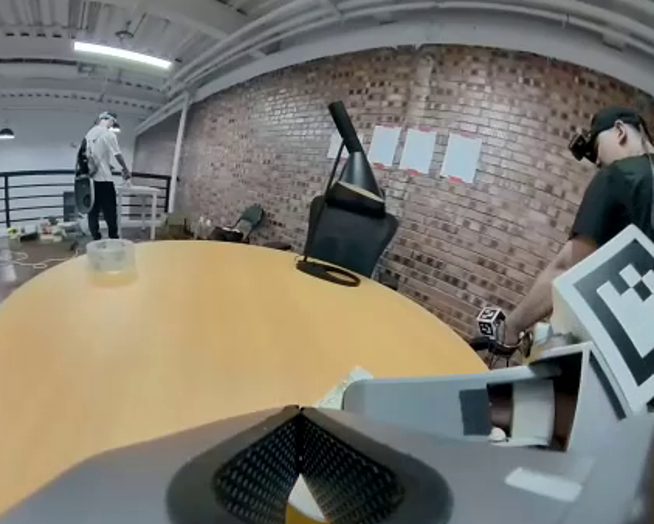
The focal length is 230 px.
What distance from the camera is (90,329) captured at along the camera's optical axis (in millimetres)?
217

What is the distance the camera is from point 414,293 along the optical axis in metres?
1.592

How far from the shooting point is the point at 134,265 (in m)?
0.441

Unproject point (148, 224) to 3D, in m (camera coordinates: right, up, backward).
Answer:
(-2.937, 0.724, -3.253)

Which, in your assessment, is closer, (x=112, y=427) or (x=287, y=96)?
(x=112, y=427)

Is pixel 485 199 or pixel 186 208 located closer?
pixel 485 199

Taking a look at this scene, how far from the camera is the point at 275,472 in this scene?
0.070 meters

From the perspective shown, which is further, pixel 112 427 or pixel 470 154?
pixel 470 154

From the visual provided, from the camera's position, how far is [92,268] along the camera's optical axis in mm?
362

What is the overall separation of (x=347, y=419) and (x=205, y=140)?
4.174 meters

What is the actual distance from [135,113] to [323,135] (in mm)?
5238

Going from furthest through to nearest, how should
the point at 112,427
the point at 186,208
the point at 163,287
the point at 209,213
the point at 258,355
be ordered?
the point at 186,208 > the point at 209,213 > the point at 163,287 > the point at 258,355 > the point at 112,427

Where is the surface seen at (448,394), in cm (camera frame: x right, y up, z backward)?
(5.6, -5.7, -9.0)

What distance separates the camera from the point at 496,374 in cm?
8.6

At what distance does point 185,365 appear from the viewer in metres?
0.230

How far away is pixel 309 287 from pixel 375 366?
0.308 m

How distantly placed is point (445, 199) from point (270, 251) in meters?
1.217

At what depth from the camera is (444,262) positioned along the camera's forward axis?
1.483 metres

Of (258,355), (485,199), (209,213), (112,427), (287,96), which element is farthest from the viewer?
(209,213)

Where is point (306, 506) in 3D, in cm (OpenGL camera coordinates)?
(-1.0, -18.7, -12.3)

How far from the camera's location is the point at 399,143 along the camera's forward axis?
1.631 metres

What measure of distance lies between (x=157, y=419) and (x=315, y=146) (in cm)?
226.8

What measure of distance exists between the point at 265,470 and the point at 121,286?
466mm
